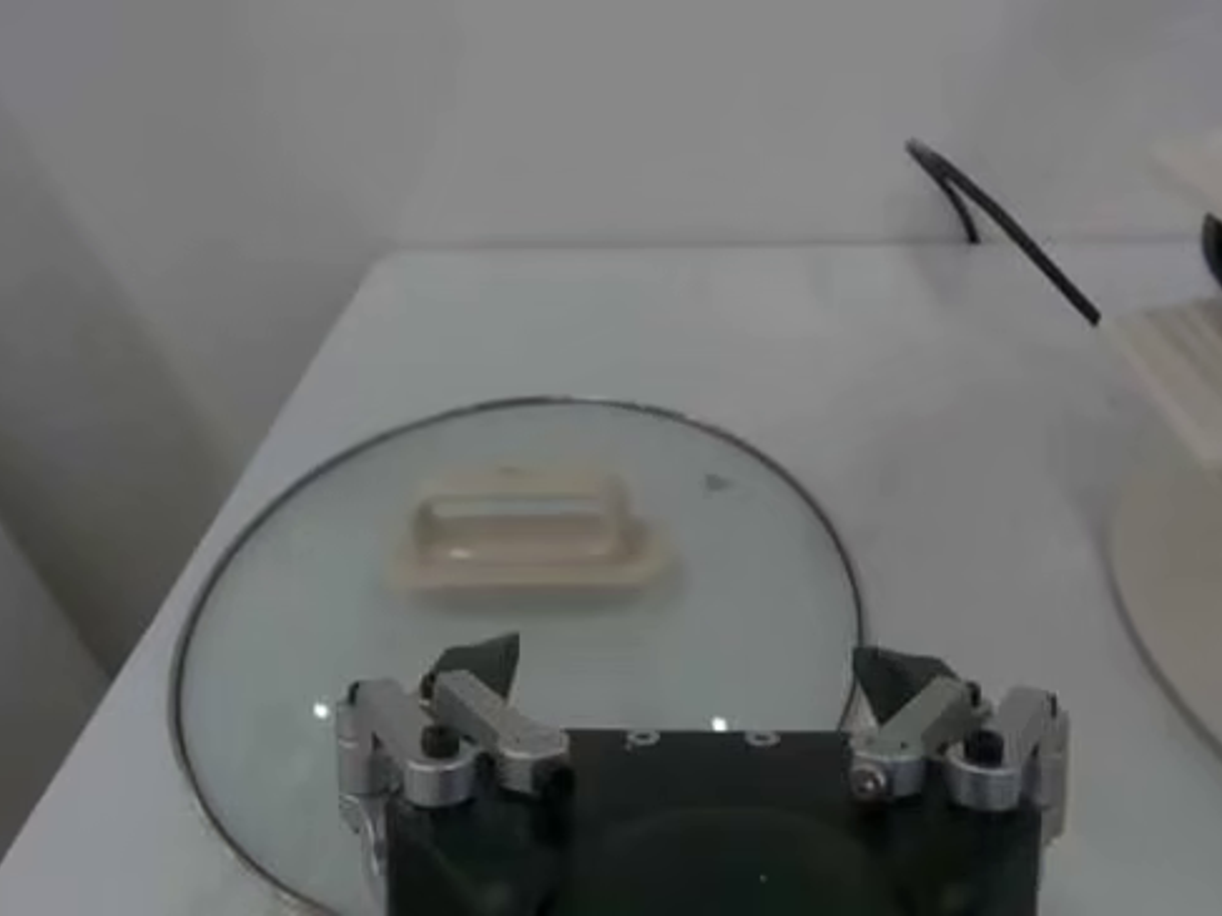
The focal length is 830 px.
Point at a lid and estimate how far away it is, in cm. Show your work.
Location: (580, 523)
Edge pixels: (179, 752), (810, 499)
Size in the image = sqrt((810 - 179)^2 + (752 - 499)^2) = 680 px
True size: about 27.3 cm
Depth = focal length * true size / size in the image = 830 * 27.3 / 680 = 33.3 cm
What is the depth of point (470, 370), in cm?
48.4
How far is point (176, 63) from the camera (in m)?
0.533
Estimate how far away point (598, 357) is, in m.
0.492
